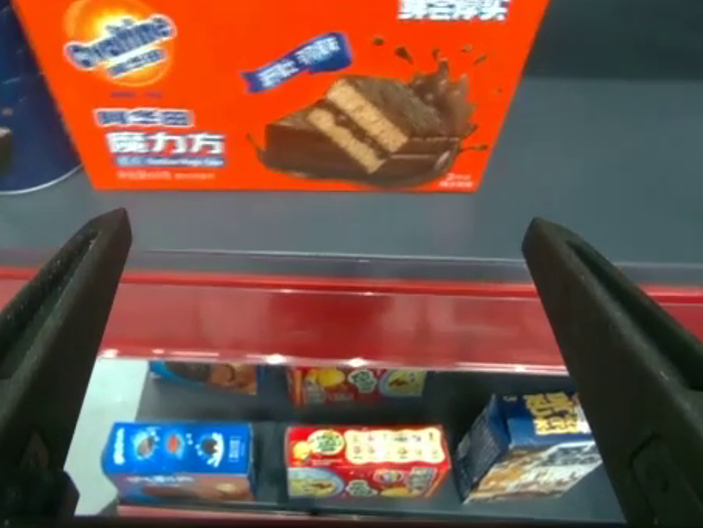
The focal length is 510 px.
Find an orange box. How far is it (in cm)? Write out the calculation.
Pixel: (302, 82)
Edges: (50, 83), (516, 83)
Size in pixels = 516 - 50 = 466 px
Physical size ≈ 17.7 cm
Distance = focal length × physical size / size in pixels = 510 × 17.7 / 466 = 19.4 cm
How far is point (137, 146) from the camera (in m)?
0.218
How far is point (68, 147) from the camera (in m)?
0.235
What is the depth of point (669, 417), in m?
0.077
